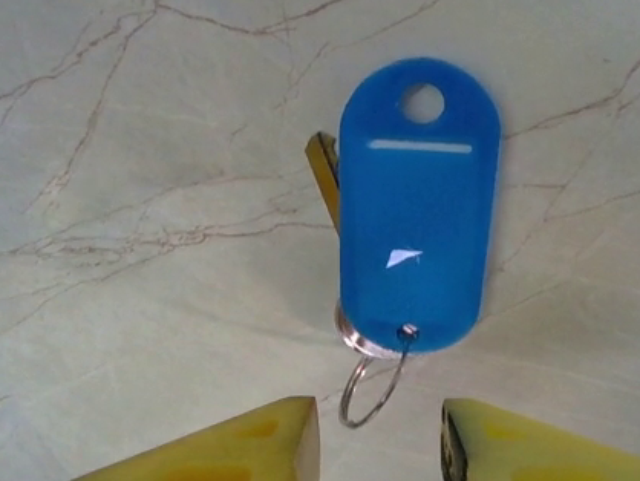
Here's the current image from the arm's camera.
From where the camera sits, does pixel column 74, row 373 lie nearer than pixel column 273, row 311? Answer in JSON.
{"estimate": false}
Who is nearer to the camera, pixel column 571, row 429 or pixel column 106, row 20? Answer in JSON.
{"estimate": "pixel column 106, row 20"}
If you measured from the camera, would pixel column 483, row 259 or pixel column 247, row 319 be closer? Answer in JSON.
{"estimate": "pixel column 483, row 259"}
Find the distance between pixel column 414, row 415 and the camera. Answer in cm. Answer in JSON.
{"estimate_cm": 11.4}
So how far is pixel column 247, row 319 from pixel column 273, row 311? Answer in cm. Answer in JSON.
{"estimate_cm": 0.6}
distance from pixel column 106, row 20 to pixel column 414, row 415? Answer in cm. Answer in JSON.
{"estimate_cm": 8.5}
